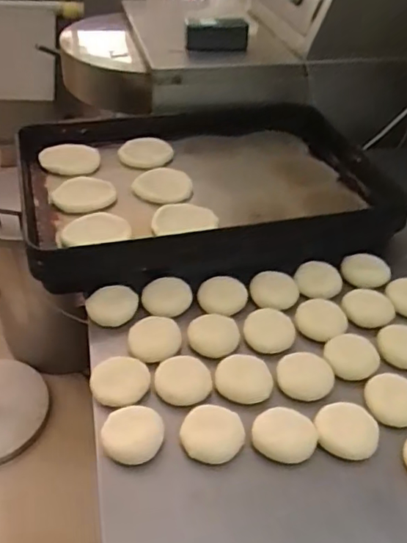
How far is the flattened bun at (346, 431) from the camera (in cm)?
61.4
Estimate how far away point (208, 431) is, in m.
0.595
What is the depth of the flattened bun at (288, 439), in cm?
60.8
